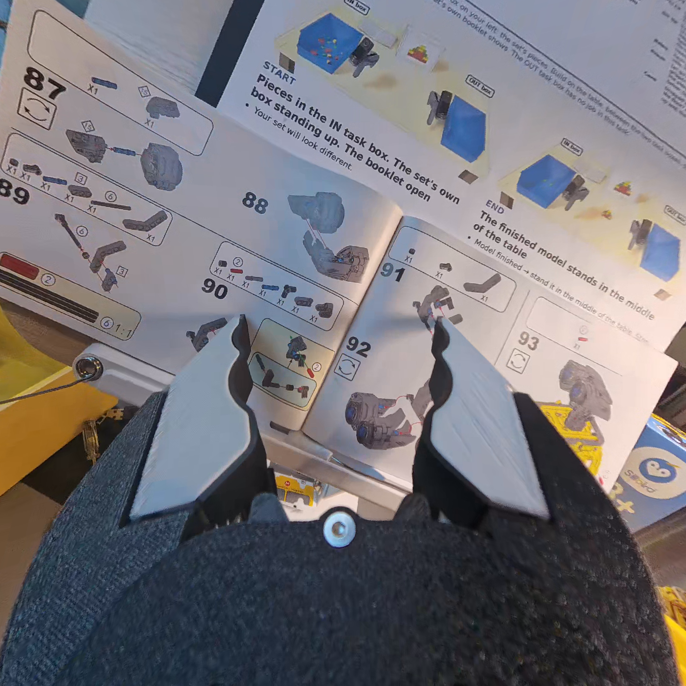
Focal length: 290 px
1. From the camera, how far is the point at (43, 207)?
13.1 centimetres, roughly.
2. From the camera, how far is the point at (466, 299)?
15.0 centimetres, roughly.
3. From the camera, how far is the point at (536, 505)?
5.9 centimetres, roughly.
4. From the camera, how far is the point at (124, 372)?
13.4 centimetres, roughly.
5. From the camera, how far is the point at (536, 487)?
6.2 centimetres, roughly.
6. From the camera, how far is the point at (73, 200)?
13.2 centimetres, roughly.
